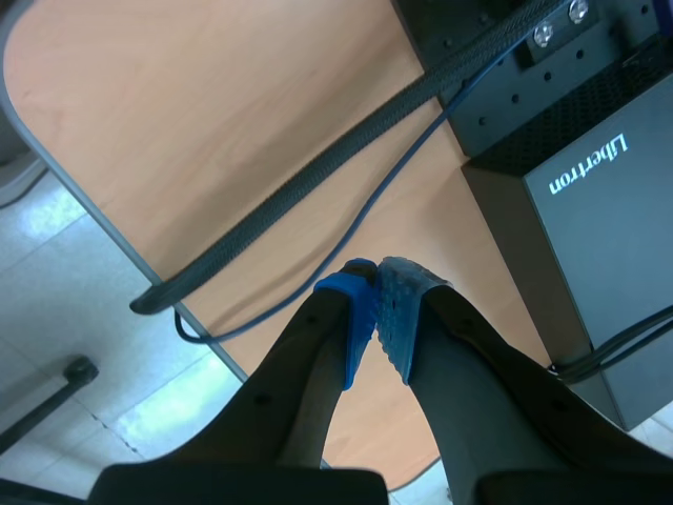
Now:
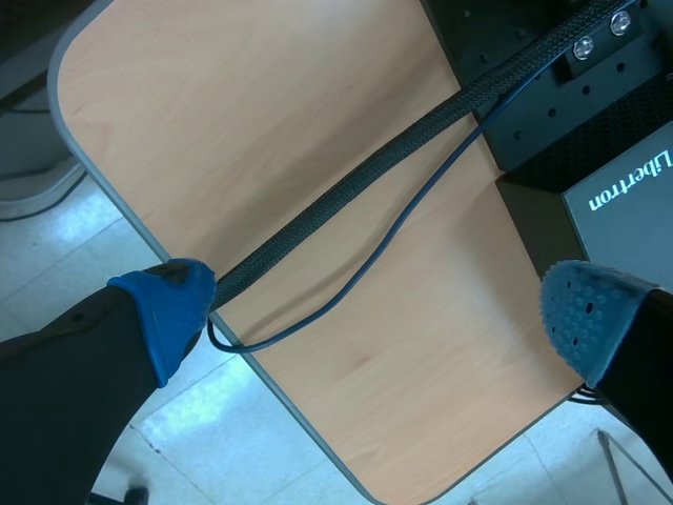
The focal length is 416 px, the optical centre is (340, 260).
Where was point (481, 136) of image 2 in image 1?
[445, 121]
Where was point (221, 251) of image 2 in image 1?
[184, 242]
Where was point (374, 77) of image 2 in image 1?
[338, 62]
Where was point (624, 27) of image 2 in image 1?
[582, 14]
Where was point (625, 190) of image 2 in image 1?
[583, 174]
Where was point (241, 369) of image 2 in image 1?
[217, 365]
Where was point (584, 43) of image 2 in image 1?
[544, 29]
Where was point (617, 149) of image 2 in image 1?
[576, 133]
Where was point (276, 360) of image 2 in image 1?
[244, 351]
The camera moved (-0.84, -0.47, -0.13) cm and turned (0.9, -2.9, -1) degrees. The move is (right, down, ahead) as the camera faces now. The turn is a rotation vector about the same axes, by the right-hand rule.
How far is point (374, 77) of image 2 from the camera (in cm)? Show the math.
Match in image 1: (338, 62)
Lens distortion: small
With the camera's turn undone = (338, 62) rotated by (-0.9, 2.9, 1) degrees = (362, 70)
Shift in x = 362 - 374 = -12 px
Pixels from centre = 362 - 340 = 22 px
Depth = (focal length * move right - pixels from centre * move ahead) / shift = (416 * (-0.84) - 22 * (-0.13)) / (-12) = (-349.44 - (-2.86)) / (-12) = -346.58 / (-12) = 28.9 cm
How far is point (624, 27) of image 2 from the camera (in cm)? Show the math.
Match in image 1: (582, 14)
Lens distortion: small
With the camera's turn undone = (582, 14) rotated by (-0.9, 2.9, 1) degrees = (613, 20)
Shift in x = 613 - 624 = -11 px
Pixels from centre = 613 - 340 = 273 px
Depth = (focal length * move right - pixels from centre * move ahead) / shift = (416 * (-0.84) - 273 * (-0.13)) / (-11) = (-349.44 - (-35.49)) / (-11) = -313.95 / (-11) = 28.5 cm
